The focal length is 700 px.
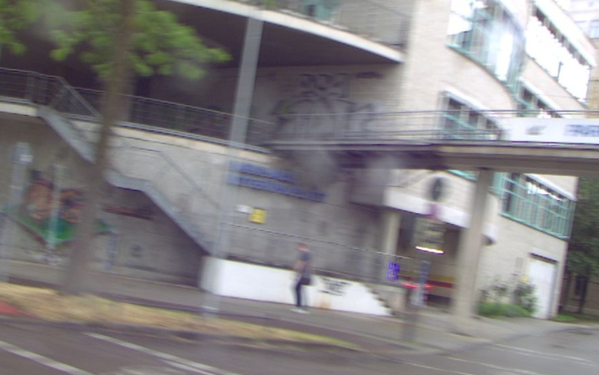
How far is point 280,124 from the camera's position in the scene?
27426mm

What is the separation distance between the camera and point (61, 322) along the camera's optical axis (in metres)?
11.2

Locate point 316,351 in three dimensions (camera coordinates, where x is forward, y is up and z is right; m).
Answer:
(12.53, -2.85, 0.30)

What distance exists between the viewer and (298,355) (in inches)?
464

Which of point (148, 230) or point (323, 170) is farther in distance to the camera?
point (323, 170)

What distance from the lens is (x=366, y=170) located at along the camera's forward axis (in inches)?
941

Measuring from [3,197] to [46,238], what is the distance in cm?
214

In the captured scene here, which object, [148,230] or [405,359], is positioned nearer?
[405,359]

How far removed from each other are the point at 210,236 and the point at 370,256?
20.6 ft

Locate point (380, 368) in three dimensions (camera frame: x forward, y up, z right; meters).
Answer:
(11.80, -2.94, 1.37)

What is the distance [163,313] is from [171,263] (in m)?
10.1

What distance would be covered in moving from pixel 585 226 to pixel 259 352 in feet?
140

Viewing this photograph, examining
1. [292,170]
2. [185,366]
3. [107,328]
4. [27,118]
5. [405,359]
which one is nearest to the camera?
[185,366]

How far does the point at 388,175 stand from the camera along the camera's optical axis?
971 inches

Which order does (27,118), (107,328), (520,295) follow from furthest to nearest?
(520,295) → (27,118) → (107,328)

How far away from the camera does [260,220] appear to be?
23.8m

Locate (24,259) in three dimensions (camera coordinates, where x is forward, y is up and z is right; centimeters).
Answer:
(2292, -230, -916)

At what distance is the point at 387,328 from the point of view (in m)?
19.0

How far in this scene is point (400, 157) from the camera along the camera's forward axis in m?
22.6

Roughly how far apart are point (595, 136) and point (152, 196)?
12544 mm

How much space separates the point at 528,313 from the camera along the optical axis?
38890mm

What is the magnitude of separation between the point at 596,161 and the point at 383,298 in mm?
8798

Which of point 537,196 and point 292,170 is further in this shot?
point 537,196
